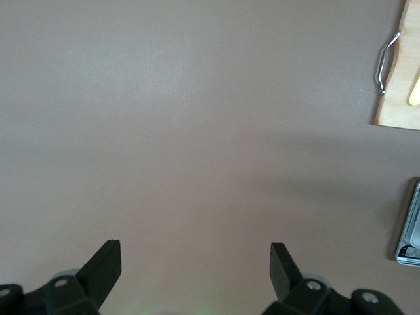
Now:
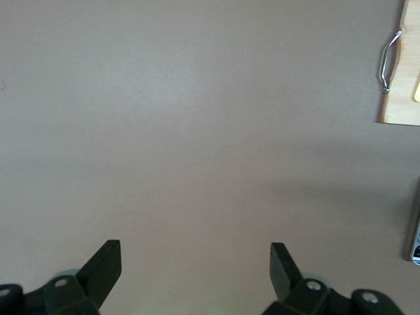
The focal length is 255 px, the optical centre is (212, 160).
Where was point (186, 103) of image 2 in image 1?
[179, 96]
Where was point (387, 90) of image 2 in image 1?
[383, 92]
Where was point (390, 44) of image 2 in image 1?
[389, 45]
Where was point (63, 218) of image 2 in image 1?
[45, 212]
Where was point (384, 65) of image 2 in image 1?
[381, 66]
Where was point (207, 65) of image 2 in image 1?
[202, 58]
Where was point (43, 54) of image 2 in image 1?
[24, 37]
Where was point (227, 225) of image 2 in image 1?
[217, 223]
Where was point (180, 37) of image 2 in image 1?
[175, 26]
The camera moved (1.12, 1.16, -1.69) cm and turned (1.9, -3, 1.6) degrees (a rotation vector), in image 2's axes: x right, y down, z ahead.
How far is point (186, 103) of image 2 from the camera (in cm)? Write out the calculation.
Same point in image 1: (179, 96)
Lens distortion: small
Corrected for the turn = (179, 96) rotated by (-1.9, 3, -1.6) degrees = (191, 106)
Parallax in x = 191 - 186 = 5 px, too small to triangulate
Depth by eye ≈ 56.5 cm
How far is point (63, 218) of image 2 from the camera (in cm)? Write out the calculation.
Same point in image 1: (45, 212)
Lens distortion: small
Corrected for the turn = (45, 212) rotated by (-1.9, 3, -1.6) degrees = (64, 223)
Parallax in y = 223 - 218 = 5 px, too small to triangulate
Depth by eye ≈ 65.6 cm
